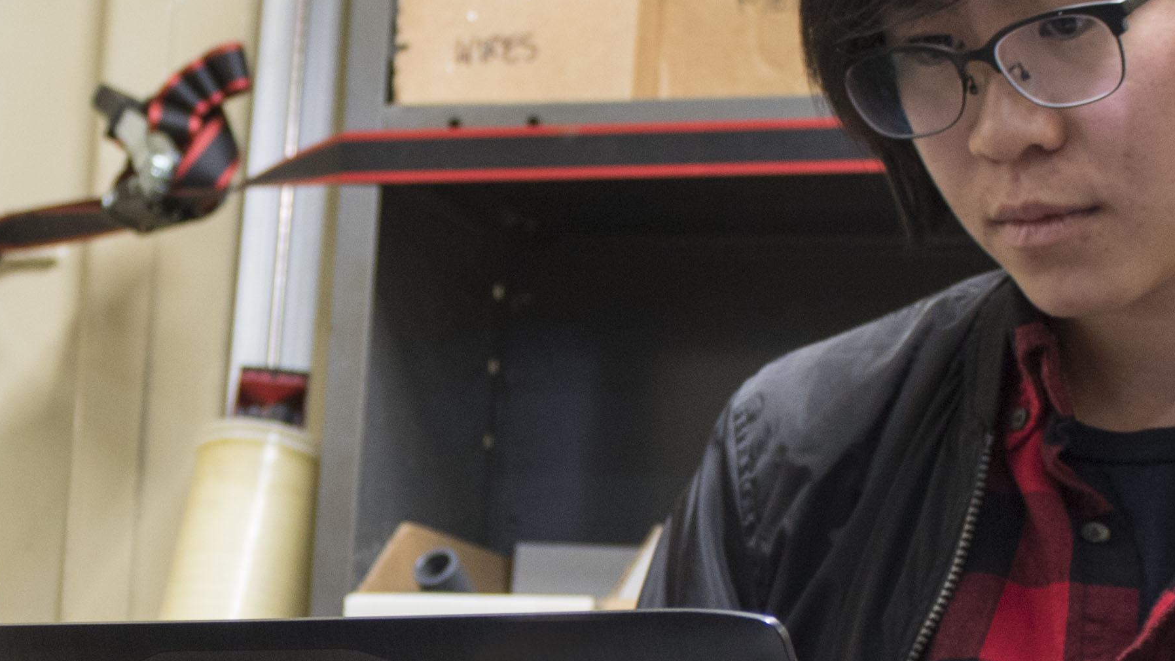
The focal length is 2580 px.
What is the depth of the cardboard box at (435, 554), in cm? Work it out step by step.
Opposite edges: (369, 569), (510, 569)
Actual span: about 12.5 cm
Span in pixels = 510 - 369 = 141 px
Distance from the camera = focal length * actual span / span in pixels = 2580 * 12.5 / 141 = 228.7 cm
